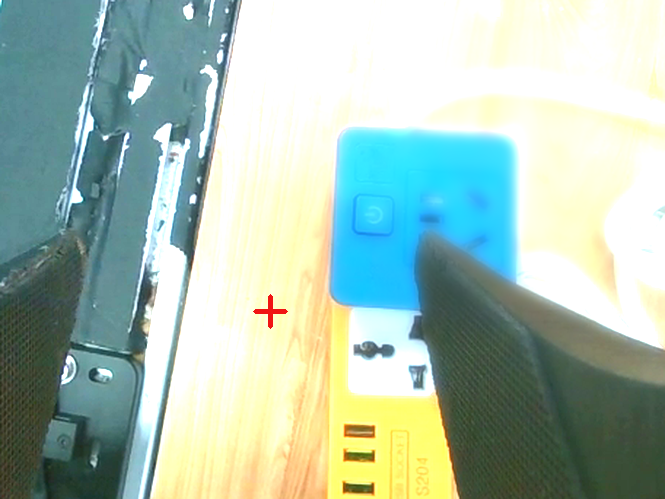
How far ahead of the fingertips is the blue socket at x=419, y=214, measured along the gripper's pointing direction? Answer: 3.7cm.
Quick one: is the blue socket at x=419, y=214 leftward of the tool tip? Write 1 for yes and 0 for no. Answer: 0
